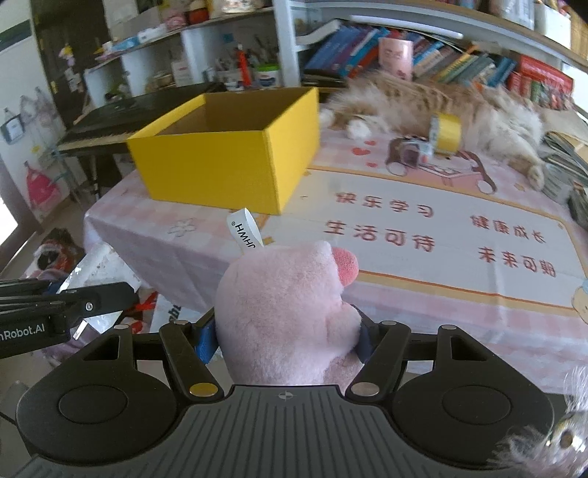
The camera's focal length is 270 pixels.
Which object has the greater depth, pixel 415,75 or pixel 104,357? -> Pixel 415,75
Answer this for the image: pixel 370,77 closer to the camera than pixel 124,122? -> Yep
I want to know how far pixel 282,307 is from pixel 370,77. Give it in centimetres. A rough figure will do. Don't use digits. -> Sixty-one centimetres
